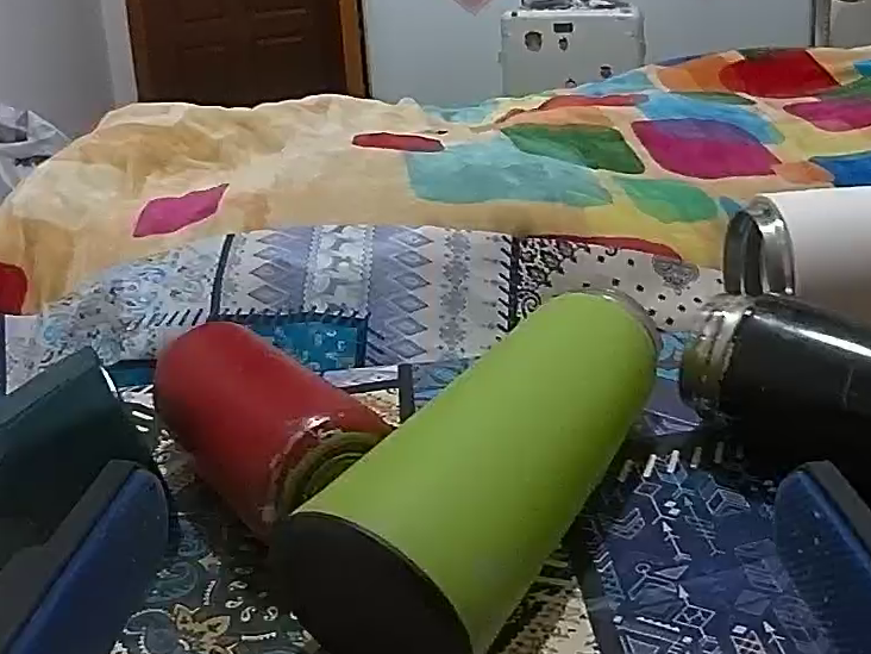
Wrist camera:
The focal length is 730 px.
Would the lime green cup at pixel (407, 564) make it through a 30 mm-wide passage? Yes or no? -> No.
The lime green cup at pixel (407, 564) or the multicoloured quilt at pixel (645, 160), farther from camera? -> In terms of distance to the camera, between the lime green cup at pixel (407, 564) and the multicoloured quilt at pixel (645, 160) the larger belongs to the multicoloured quilt.
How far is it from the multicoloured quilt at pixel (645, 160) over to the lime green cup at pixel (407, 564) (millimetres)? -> As the crow flies, the multicoloured quilt at pixel (645, 160) to the lime green cup at pixel (407, 564) is 669 mm.
